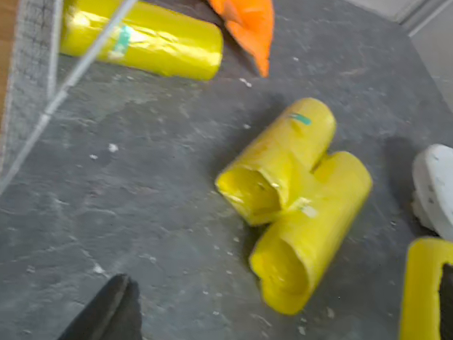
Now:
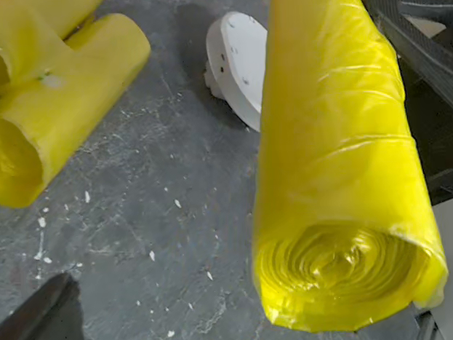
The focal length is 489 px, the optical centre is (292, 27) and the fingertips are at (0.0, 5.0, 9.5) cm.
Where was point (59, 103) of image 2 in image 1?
[316, 228]
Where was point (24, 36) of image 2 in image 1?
[291, 174]
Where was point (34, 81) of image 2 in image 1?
[297, 210]
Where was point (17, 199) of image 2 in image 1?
[286, 307]
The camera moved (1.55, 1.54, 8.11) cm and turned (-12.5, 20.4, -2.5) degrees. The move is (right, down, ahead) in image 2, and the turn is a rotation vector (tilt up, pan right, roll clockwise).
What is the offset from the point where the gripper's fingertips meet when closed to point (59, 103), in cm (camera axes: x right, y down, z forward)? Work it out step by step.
Same point in image 1: (316, 228)
Lens distortion: small
With the camera's turn undone = (316, 228) rotated by (12.5, -20.4, 2.5) degrees = (134, 115)
Parallax in x = 134 - 59 = 75 px
Pixels from centre = 134 - 292 = -158 px
Depth = (focal length · move right - pixels from centre · move ahead) / parallax = (489 · 1.55 - (-158) · 8.11) / 75 = (757.95 - (-1281.38)) / 75 = 2039.33 / 75 = 27.2 cm
Right of the camera ≈ -13.0 cm
Down from the camera ≈ 4.0 cm
From the fingertips = (right, down, depth) - fingertips = (-13.0, 4.0, 27.2) - (0.0, 5.0, 9.5) = (-13.0, -1.0, 17.7) cm
Between the fingers? no
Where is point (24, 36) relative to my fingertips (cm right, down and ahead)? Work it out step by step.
Same point in image 1: (291, 174)
Lens distortion: small
With the camera's turn undone = (291, 174) rotated by (12.5, -20.4, 2.5) degrees = (108, 64)
Parallax in x = 108 - 24 = 84 px
Pixels from centre = 108 - 292 = -184 px
Depth = (focal length · move right - pixels from centre · move ahead) / parallax = (489 · 1.55 - (-184) · 8.11) / 84 = (757.95 - (-1492.24)) / 84 = 2250.19 / 84 = 26.8 cm
Right of the camera = (x - centre x) · depth / focal length = (24 - 292) · 26.8 / 489 = -14.7 cm
Down from the camera = (y - centre y) · depth / focal length = (36 - 27) · 26.8 / 489 = 0.5 cm
From the fingertips = (right, down, depth) - fingertips = (-14.7, 0.5, 26.8) - (0.0, 5.0, 9.5) = (-14.7, -4.5, 17.3) cm
Between the fingers? no
